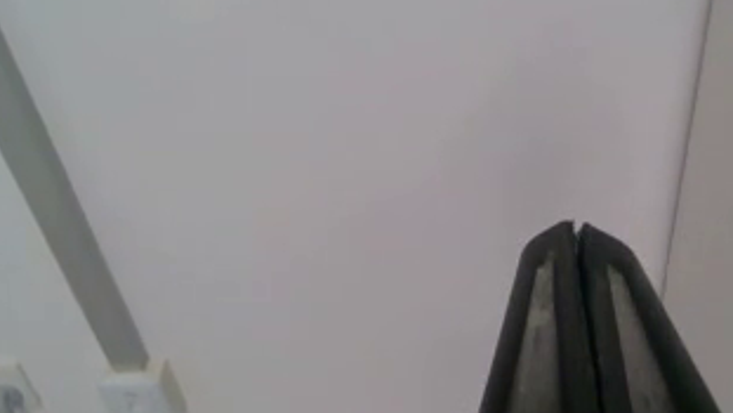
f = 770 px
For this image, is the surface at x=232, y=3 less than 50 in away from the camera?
yep

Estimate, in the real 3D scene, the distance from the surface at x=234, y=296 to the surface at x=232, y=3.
12.7 in

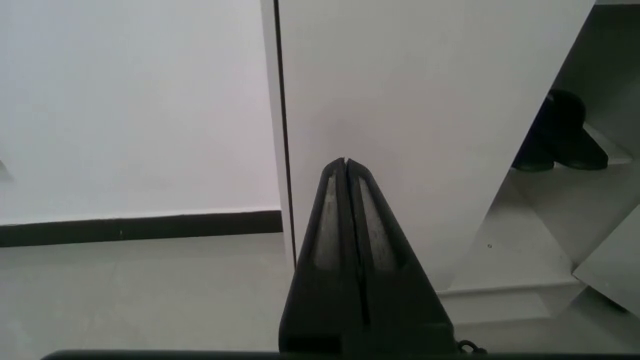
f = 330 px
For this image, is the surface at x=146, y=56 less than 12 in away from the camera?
nope

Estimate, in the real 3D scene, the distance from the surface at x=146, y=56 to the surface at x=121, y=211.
15.1 in

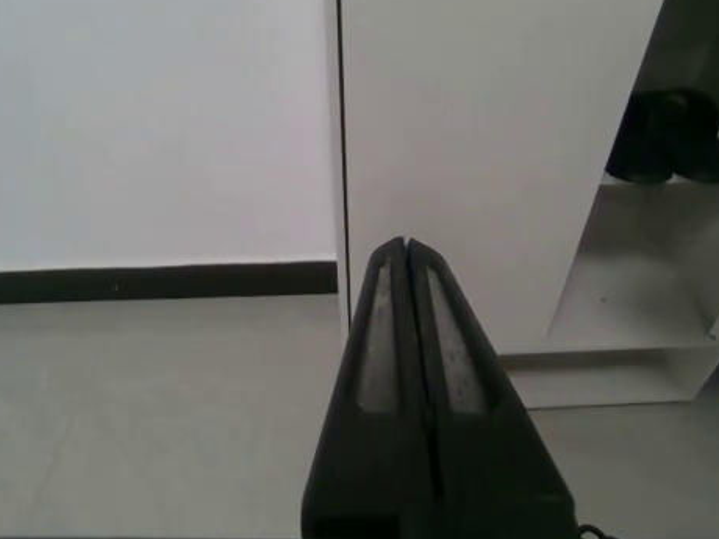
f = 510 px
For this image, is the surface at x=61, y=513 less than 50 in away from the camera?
yep

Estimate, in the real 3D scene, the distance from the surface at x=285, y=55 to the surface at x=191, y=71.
5.1 in

